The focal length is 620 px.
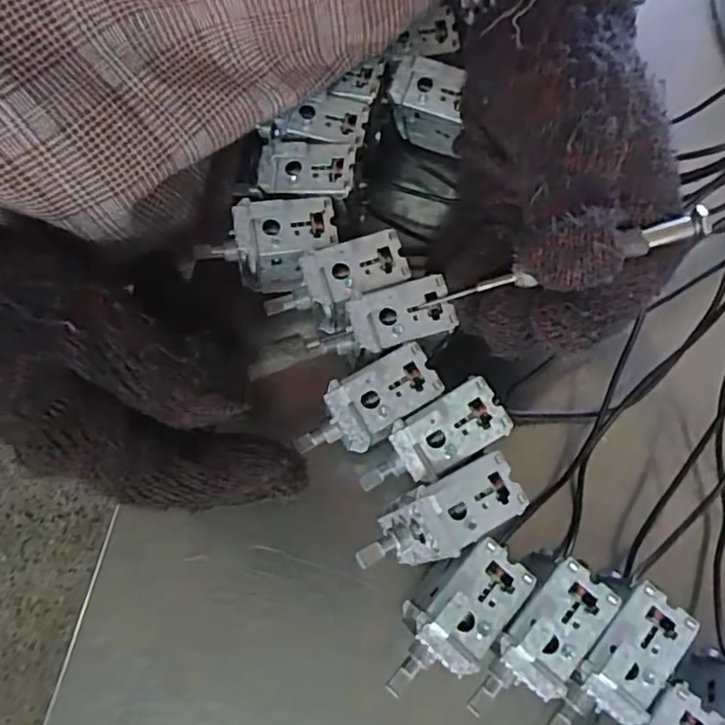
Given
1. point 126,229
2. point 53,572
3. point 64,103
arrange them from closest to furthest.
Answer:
1. point 64,103
2. point 126,229
3. point 53,572

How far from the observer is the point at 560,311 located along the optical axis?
20.0 cm

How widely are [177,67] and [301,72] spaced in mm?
51

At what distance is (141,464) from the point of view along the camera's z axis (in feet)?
0.645

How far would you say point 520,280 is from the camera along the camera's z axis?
0.716 feet

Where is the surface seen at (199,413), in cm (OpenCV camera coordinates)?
(-5.2, 1.6, 19.8)

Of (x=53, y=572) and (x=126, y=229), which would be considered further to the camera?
(x=53, y=572)

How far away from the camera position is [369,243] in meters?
0.235

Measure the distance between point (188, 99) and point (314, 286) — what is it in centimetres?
7.6

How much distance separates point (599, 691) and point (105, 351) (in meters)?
0.181

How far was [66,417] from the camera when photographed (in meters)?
0.190

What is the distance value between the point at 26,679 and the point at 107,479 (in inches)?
43.57

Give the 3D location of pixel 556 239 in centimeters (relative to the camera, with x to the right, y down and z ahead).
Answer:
(6.0, -3.8, 19.4)

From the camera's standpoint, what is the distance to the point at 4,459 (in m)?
1.217

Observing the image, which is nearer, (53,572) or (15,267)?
(15,267)

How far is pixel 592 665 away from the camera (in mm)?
189

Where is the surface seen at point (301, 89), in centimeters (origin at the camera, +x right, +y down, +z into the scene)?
(-2.3, -10.5, 23.9)

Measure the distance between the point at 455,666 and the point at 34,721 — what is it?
1.150 metres

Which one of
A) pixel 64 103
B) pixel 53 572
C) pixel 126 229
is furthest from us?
pixel 53 572

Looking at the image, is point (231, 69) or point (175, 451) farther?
point (231, 69)

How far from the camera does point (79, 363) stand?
190 mm

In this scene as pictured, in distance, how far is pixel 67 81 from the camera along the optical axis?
186 mm

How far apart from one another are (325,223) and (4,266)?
4.36 inches
